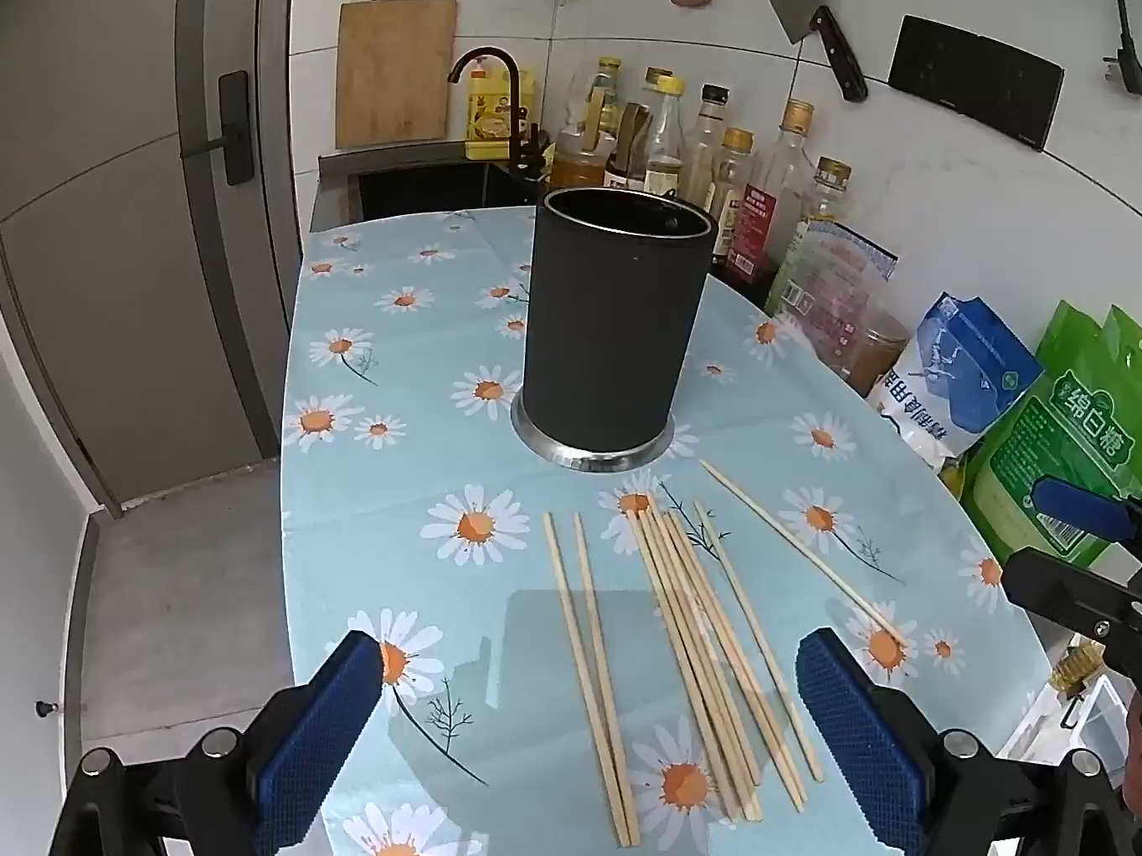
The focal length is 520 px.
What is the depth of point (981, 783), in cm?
5.2
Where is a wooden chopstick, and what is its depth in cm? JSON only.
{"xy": [569, 613], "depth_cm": 27.0}
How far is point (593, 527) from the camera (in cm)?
31.3
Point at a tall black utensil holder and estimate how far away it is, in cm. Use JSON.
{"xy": [620, 262], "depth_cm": 24.6}
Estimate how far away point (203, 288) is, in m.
0.939
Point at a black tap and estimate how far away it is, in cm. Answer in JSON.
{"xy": [457, 69], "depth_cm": 70.8}
